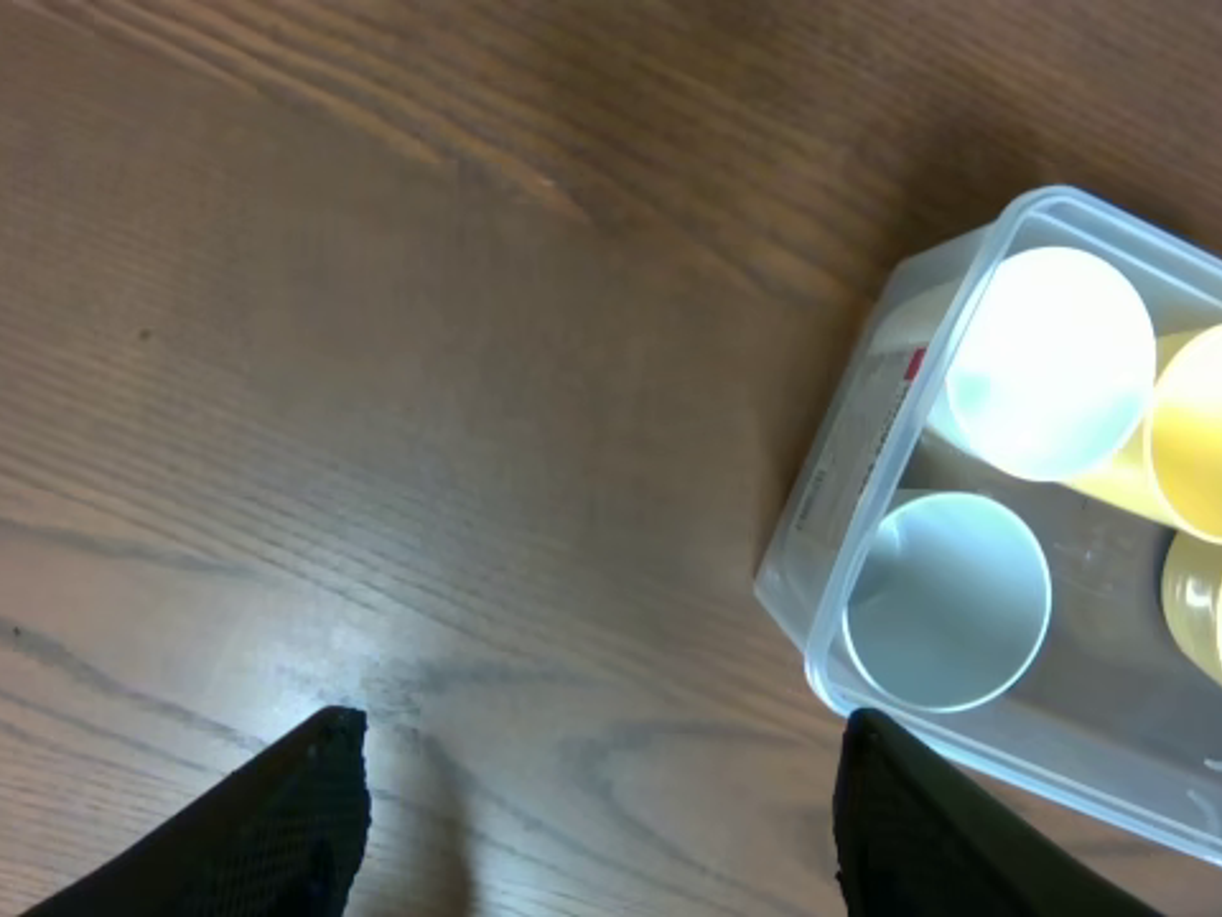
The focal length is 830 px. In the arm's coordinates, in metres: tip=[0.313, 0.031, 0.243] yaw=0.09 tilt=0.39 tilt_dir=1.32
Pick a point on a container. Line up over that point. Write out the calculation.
Container: pixel (1118, 734)
Going straight down, the gripper lands at: (501, 487)
Offset right in the image: about 0.297 m
Offset up in the image: about -0.121 m
Image right, in the arm's axes = (cos(yaw), sin(yaw)) = (cos(0.09), sin(0.09)) = (0.996, 0.090)
Image up, in the arm's axes = (-sin(yaw), cos(yaw)) = (-0.090, 0.996)
Move = offset right * image right + offset up * image up = 0.297 * (0.996, 0.090) + (-0.121) * (-0.090, 0.996) = (0.307, -0.094) m
Target = tip + move = (0.313, 0.031) + (0.307, -0.094) = (0.620, -0.063) m
Distance to move = sqrt(0.307^2 + (-0.094)^2) = 0.321 m
Lined up to begin with (within 0.02 m)? 0.321 >= 0.02, so no
